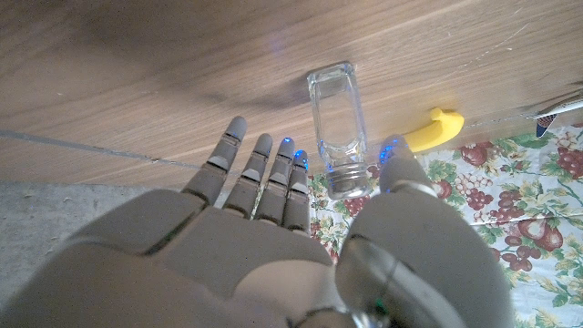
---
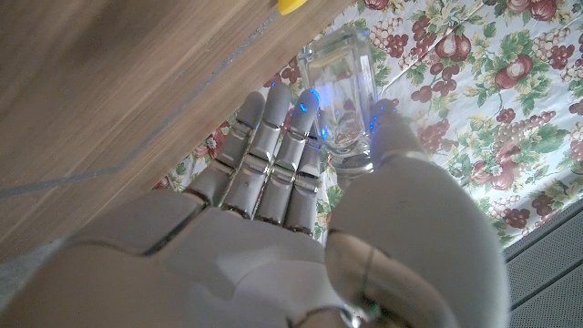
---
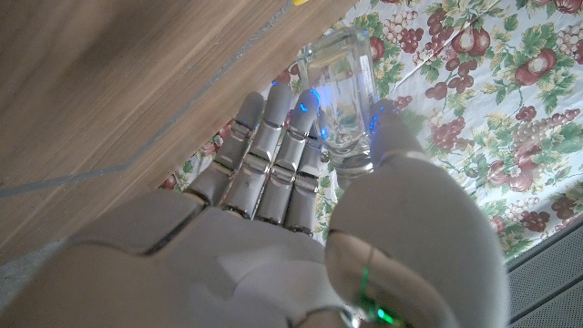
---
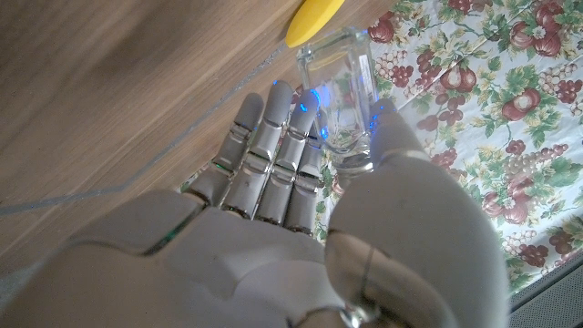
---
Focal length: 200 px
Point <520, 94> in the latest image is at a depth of fifty-four centimetres.
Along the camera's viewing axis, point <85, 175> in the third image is twenty-eight centimetres out.
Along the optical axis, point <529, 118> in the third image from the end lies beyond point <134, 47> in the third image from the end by thirty-eight centimetres.
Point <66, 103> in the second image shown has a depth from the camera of eighteen centimetres.
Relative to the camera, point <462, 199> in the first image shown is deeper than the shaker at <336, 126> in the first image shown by forty-six centimetres.
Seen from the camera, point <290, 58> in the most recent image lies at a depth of thirty-eight centimetres.
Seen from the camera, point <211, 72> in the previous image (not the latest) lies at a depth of thirty centimetres.
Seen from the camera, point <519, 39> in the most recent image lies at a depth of fifty-three centimetres.
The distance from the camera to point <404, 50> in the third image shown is fifty-four centimetres.
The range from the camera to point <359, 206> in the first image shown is seventy-two centimetres.
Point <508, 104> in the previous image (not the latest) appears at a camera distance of fifty-four centimetres.
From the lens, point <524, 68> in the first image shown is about twenty-two centimetres away.
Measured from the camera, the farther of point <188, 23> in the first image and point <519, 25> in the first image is point <519, 25> in the first image.
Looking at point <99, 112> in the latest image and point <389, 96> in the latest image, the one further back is point <389, 96> in the latest image.
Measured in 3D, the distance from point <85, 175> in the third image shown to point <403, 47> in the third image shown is seventy centimetres.
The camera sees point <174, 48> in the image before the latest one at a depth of twenty-one centimetres.
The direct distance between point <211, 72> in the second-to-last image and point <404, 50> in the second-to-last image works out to fifty centimetres.
